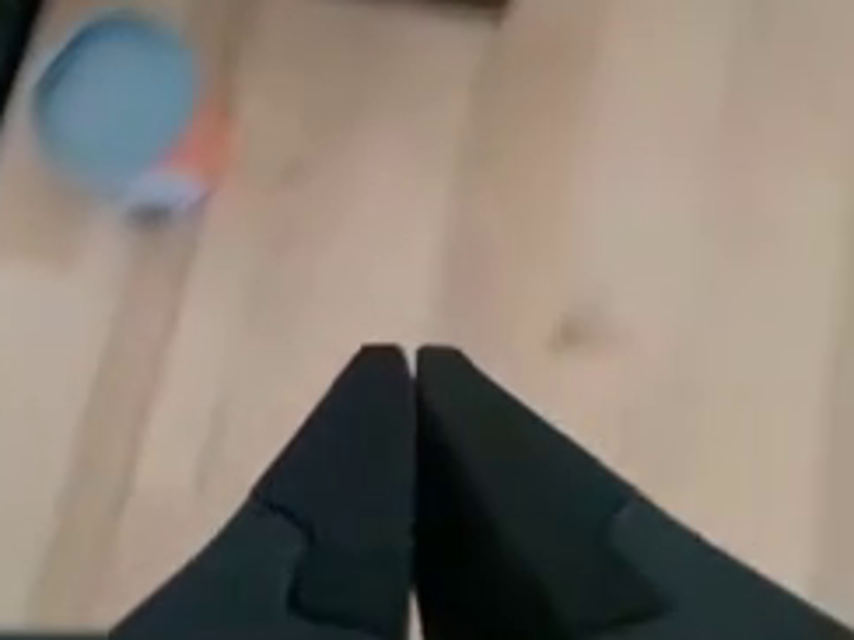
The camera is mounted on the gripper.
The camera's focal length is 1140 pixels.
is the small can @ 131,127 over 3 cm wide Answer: yes
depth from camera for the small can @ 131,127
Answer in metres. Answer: 0.409
